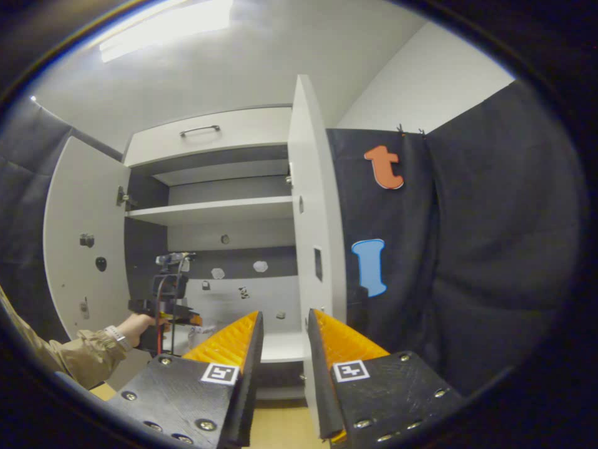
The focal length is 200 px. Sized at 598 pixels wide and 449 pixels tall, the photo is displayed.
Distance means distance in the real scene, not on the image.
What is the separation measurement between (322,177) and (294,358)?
1.760 ft

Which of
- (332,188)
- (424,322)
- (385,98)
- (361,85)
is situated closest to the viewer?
(332,188)

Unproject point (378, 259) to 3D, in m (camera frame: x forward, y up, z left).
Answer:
(0.848, -0.178, -0.364)

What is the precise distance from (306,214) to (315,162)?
0.326 ft

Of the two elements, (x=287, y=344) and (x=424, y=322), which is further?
(x=424, y=322)

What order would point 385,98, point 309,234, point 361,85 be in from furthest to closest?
point 361,85, point 385,98, point 309,234

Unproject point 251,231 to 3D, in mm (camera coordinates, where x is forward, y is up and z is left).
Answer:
(715, -27, 174)

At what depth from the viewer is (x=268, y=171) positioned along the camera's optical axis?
68.2cm

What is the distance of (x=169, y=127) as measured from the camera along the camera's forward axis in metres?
0.436

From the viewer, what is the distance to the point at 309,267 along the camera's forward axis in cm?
28.0

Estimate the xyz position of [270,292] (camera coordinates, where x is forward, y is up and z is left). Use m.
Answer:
(0.688, -0.281, 0.101)

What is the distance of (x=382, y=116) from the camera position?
1.410 metres

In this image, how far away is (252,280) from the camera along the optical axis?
0.689 meters

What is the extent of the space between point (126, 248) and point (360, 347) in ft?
1.969

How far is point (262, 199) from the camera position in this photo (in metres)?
0.464

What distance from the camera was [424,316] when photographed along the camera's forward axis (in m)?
0.782

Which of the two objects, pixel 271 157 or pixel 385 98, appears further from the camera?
pixel 385 98

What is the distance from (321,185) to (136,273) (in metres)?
0.592

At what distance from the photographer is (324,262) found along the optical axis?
18.8cm

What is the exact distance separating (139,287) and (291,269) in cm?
53.0

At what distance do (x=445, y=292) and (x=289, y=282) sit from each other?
74.7 cm

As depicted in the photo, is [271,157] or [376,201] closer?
[271,157]

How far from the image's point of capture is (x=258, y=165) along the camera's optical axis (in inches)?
23.89
